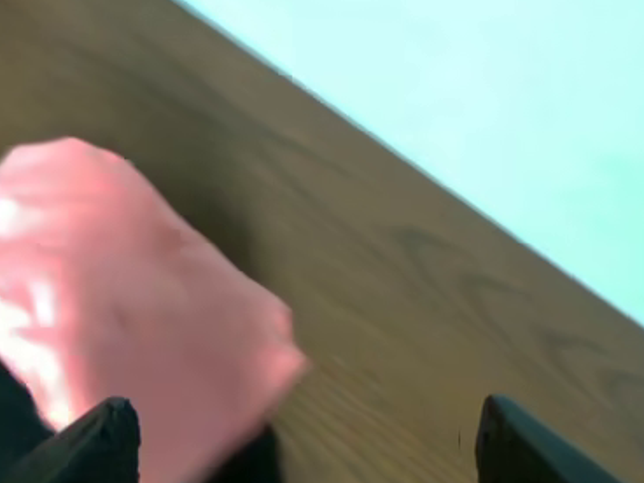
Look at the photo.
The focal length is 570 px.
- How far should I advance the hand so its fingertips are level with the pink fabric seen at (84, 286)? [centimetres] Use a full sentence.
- Only counting the approach direction, the pink fabric is forward of the fingertip plane by 16.8 cm.
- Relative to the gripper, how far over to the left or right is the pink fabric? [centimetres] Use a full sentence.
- Relative to the jaws, the side-to-side position of the pink fabric is 10.5 cm left.
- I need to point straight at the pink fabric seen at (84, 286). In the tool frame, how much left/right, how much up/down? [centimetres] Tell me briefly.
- Move 10.5 cm left and 8.0 cm down.
